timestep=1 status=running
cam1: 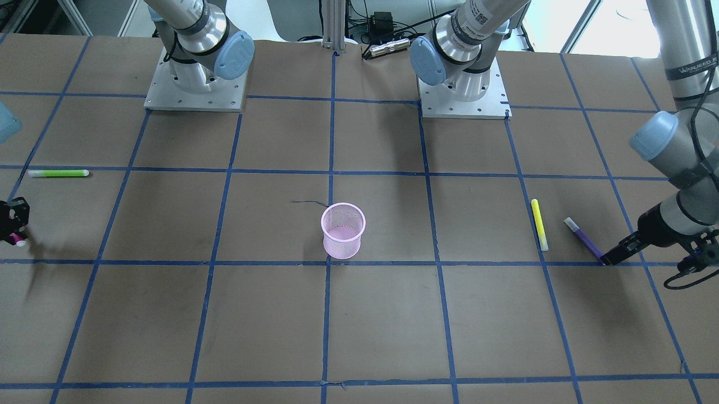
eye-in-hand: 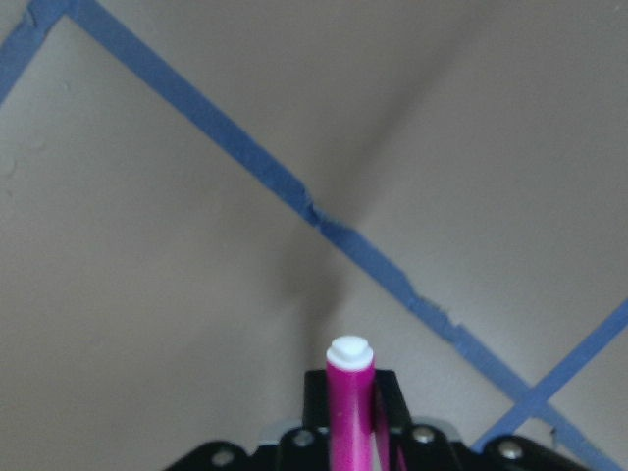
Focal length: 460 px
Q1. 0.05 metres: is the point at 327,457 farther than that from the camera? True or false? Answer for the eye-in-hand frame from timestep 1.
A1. True.

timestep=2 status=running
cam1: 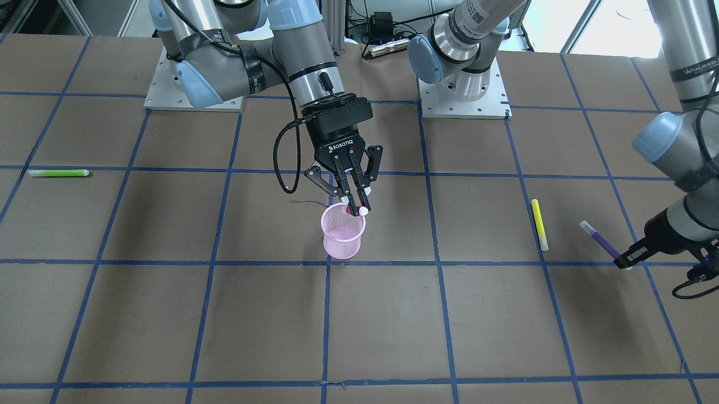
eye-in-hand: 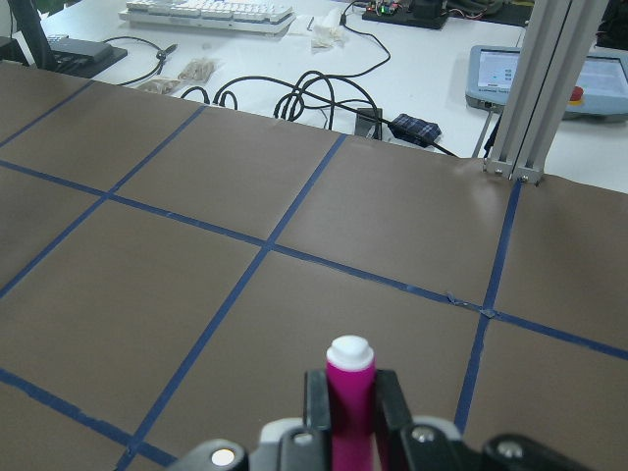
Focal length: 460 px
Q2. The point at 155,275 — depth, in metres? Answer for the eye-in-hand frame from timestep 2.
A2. 0.504

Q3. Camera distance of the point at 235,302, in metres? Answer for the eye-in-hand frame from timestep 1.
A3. 0.182

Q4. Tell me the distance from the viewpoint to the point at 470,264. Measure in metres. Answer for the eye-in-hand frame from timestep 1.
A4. 0.181

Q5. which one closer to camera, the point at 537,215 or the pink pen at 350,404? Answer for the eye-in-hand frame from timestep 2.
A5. pink pen at 350,404

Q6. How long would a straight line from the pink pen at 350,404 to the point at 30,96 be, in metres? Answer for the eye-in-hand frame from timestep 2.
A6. 0.875

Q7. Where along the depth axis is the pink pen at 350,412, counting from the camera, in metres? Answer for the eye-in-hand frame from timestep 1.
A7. 0.128

